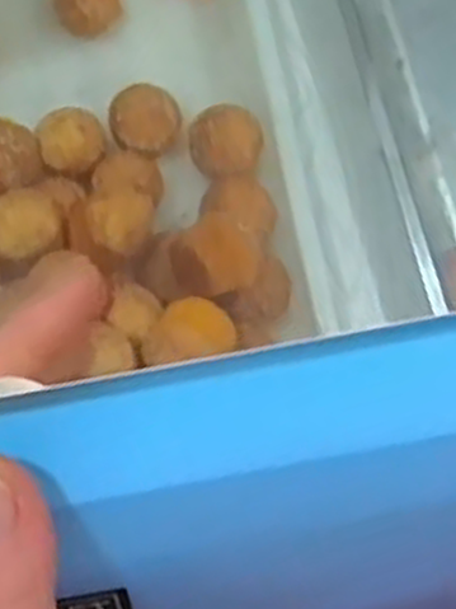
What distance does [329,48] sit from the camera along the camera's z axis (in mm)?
821

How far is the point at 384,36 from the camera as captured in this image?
850 mm

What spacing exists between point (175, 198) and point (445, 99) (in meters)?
0.24

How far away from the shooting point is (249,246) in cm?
72.1

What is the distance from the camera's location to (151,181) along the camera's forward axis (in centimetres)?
75.4

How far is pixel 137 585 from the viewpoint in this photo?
234 mm

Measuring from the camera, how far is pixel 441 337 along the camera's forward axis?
0.652 feet

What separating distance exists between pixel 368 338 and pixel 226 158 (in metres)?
0.58

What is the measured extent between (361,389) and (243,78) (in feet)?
2.21

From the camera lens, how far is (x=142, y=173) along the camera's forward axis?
758mm

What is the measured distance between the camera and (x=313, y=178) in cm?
83.7

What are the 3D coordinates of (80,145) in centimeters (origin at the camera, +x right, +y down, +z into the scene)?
(-11.3, -12.1, 75.1)

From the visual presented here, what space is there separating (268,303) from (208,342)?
0.09 metres

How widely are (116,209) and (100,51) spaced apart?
17.6 cm

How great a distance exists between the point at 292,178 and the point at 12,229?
21.3 cm

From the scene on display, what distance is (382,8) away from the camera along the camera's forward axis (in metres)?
0.85

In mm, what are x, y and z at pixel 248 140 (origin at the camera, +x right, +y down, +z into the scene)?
(16, -127, 769)

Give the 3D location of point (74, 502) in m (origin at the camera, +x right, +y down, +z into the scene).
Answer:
(-0.031, 0.039, 0.203)
